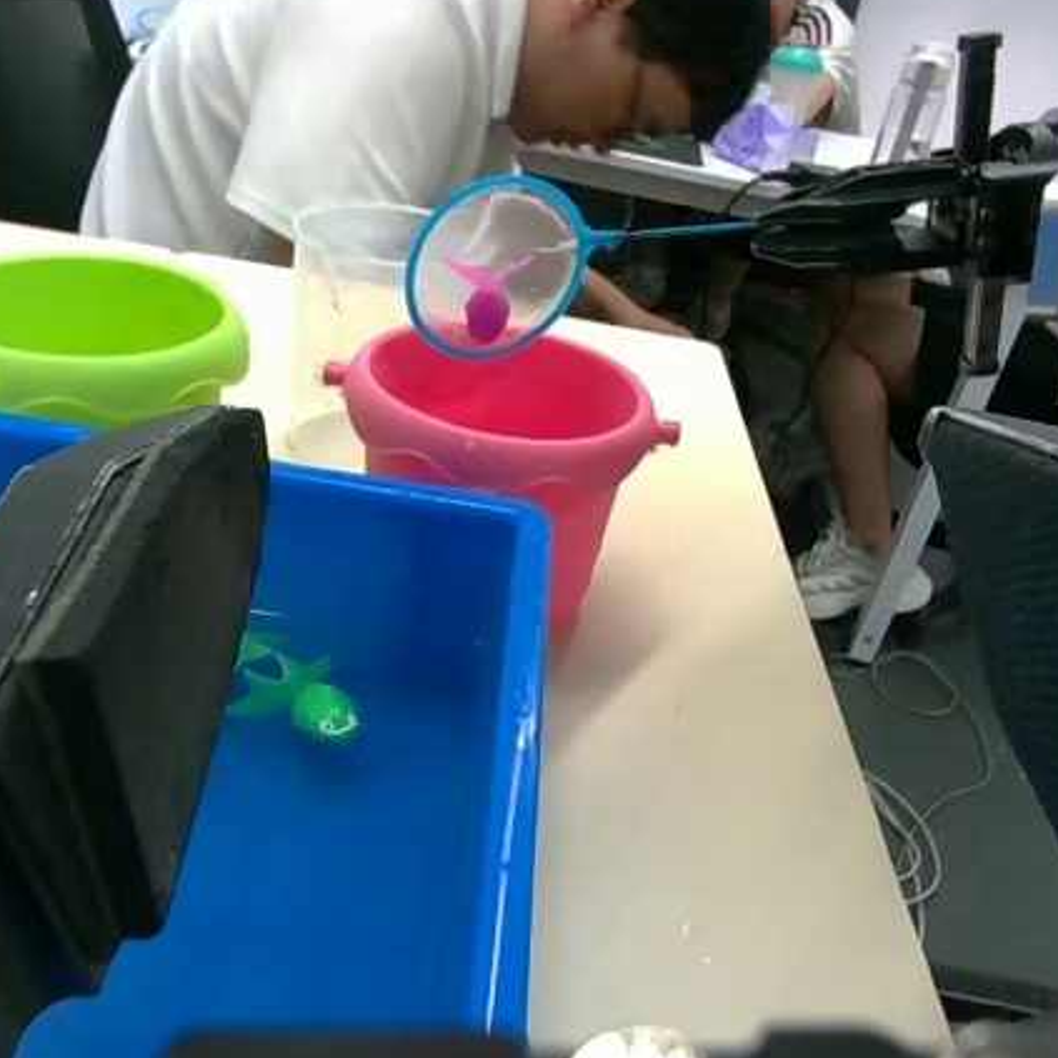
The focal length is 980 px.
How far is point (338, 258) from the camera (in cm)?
37.8
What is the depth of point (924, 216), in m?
0.369
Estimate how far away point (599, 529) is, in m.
0.352
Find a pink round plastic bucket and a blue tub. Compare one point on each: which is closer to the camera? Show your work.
Pink round plastic bucket: at (466, 436), depth ≈ 31.0 cm
Blue tub: at (356, 879), depth ≈ 24.7 cm
Comparison: 24.7 < 31.0
Closer: blue tub
